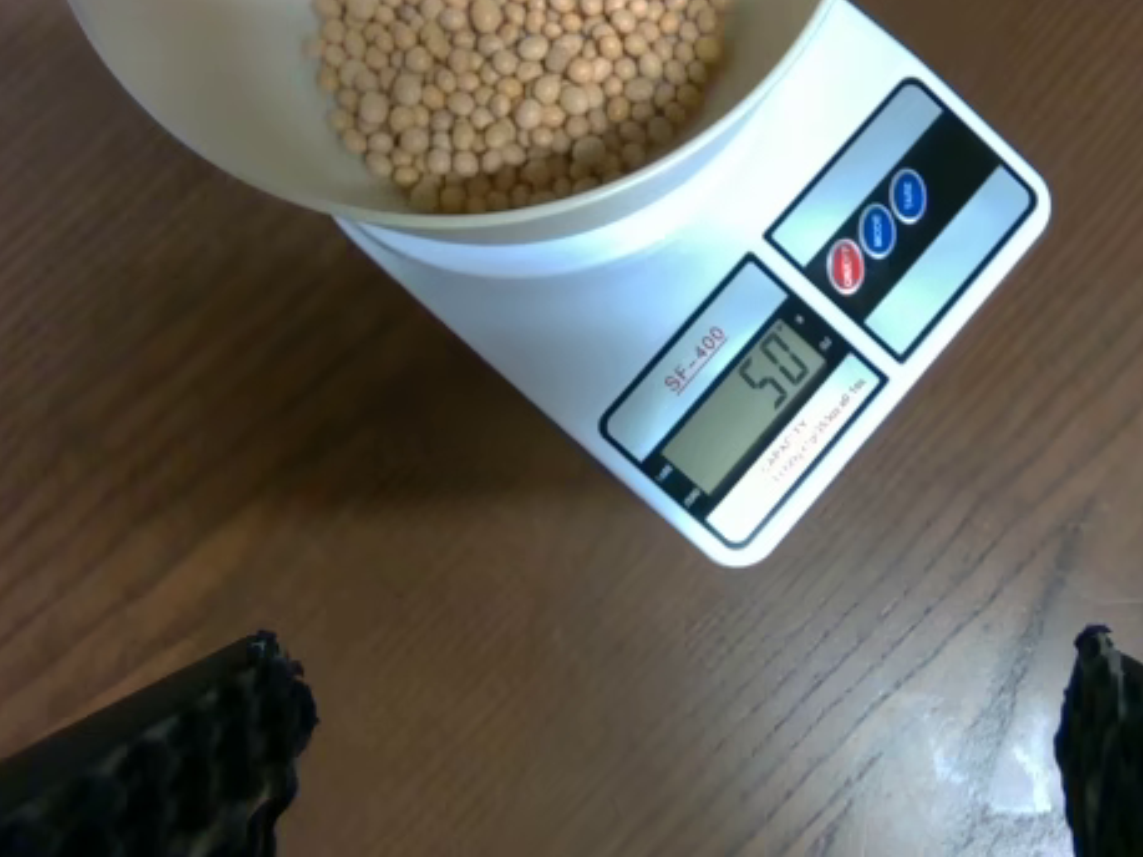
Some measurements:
Input: Suppose the planner mirrors the frame horizontally. Which side, right or left, holds the display?
Output: Left.
Input: Swinging the camera to the right, is the display lost from view earlier or later than the middle of the current shot?
Output: Later.
